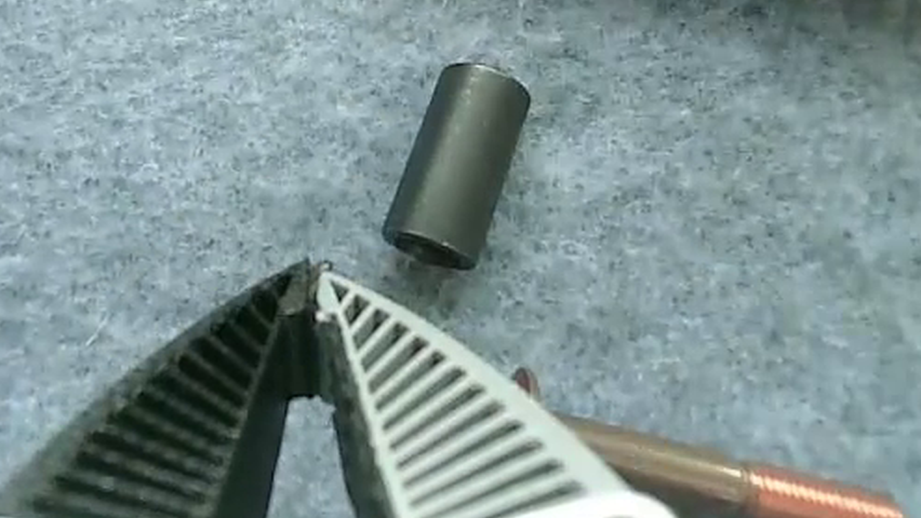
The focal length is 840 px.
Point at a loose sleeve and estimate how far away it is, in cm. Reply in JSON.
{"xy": [458, 166], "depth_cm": 14.6}
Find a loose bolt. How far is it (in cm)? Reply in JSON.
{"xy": [720, 481], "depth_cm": 13.7}
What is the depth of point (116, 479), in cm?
8.6
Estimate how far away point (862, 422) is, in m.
0.15
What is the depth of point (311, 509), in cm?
14.5
